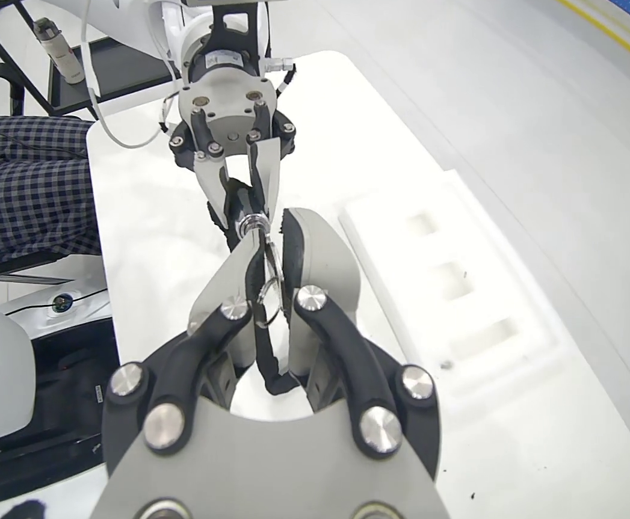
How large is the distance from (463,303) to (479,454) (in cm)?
18.4

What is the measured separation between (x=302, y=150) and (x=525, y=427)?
528 millimetres

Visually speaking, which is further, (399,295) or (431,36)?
(431,36)

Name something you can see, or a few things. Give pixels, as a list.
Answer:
- key ring (271, 291)
- keyhole (251, 221)

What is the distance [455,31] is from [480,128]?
83.9 cm

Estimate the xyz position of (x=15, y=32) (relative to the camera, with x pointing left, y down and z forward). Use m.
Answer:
(2.024, -1.532, 1.442)

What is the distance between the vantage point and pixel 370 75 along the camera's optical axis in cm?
149.3

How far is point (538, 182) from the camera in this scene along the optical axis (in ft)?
4.281

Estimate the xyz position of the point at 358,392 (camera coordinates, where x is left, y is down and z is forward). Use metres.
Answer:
(-0.009, 0.029, 0.068)

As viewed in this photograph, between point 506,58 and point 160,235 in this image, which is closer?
point 160,235

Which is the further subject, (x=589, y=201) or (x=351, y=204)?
(x=589, y=201)

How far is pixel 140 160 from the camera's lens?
19.44 inches

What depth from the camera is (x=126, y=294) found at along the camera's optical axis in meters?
0.408

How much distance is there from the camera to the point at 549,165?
1342mm

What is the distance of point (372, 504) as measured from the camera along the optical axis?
5.4cm

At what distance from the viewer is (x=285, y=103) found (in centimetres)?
56.3

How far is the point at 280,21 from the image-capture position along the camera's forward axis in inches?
63.84

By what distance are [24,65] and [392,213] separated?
2274mm
